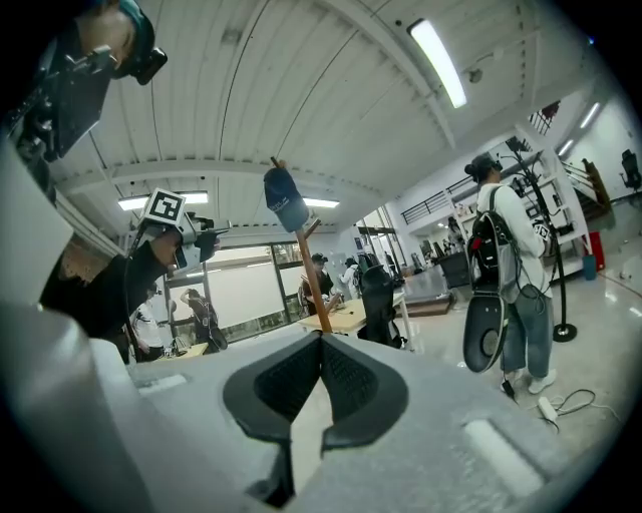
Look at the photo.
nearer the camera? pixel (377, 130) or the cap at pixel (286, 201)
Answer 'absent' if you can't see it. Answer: the cap at pixel (286, 201)
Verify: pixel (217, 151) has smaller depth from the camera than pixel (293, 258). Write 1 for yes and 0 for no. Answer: 1
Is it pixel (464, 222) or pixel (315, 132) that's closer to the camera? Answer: pixel (315, 132)
